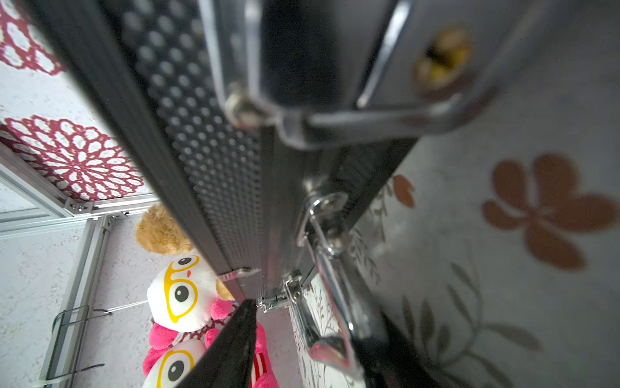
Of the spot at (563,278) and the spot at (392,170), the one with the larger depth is the spot at (392,170).
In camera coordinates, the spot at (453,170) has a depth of 4.9 centimeters.
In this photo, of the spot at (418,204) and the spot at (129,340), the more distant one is the spot at (129,340).
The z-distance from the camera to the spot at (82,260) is 41.6 centimeters.
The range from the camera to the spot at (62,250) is 44.4 centimeters.
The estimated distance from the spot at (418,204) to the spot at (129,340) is 53.7 centimeters.
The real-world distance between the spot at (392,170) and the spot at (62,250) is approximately 66.2 centimeters.
